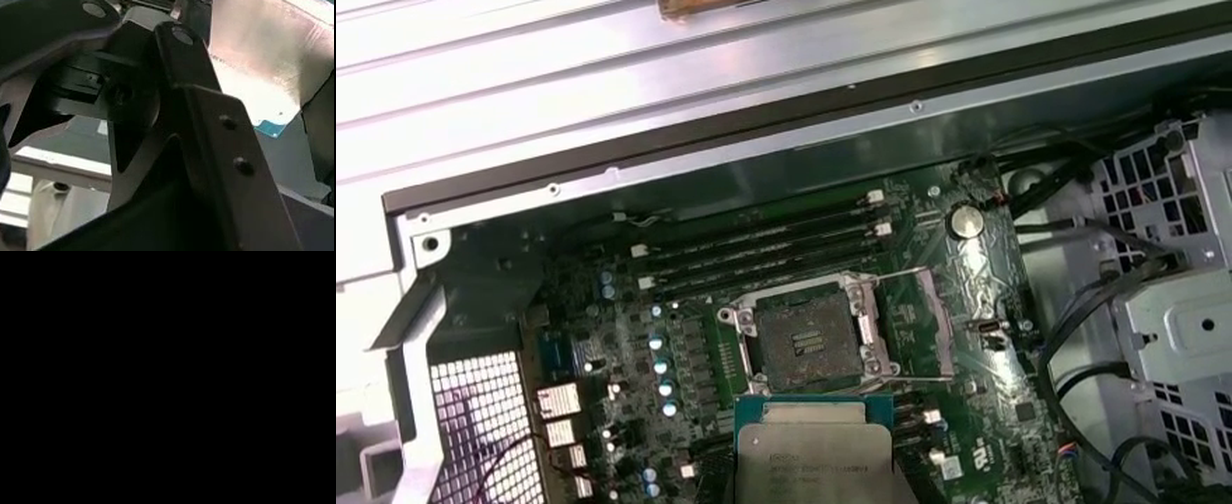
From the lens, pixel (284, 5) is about 136 mm away.
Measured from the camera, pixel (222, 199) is 71 mm away.
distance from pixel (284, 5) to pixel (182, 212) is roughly 81 mm
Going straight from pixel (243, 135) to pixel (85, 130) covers 188 mm.
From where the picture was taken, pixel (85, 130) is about 265 mm away.
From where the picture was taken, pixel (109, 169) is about 251 mm away.
